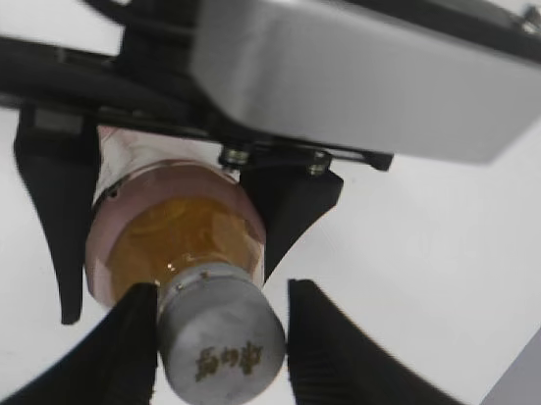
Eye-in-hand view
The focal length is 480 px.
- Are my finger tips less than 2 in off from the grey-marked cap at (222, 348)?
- yes
